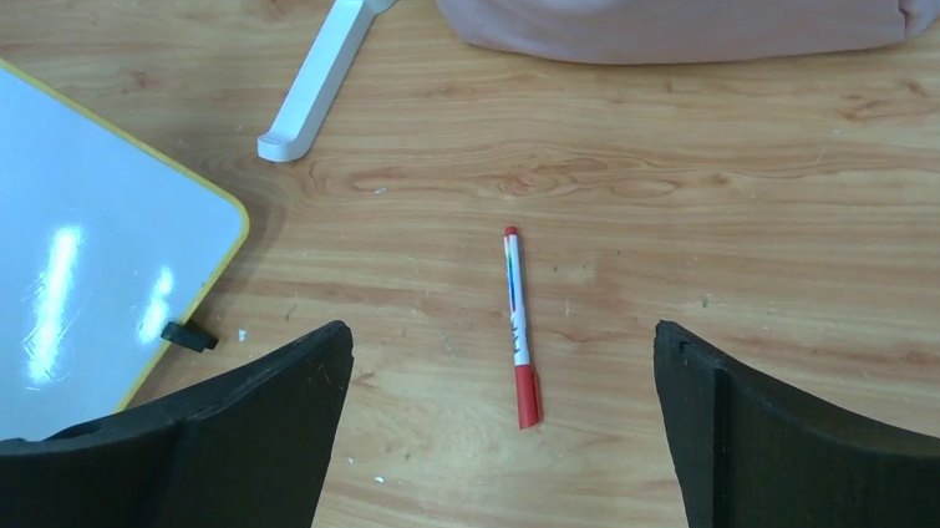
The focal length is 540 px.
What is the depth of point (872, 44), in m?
0.338
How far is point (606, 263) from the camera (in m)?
0.375
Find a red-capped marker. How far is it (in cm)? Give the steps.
Position in the image: (519, 338)
Opposite edges: (509, 227), (531, 426)
Size in the image = √((531 - 509)² + (426 - 227)²) = 200 px
Physical size ≈ 14.0 cm
Depth = focal length · physical size / size in the image = 540 · 14.0 / 200 = 37.8 cm
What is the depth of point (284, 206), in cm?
44.9
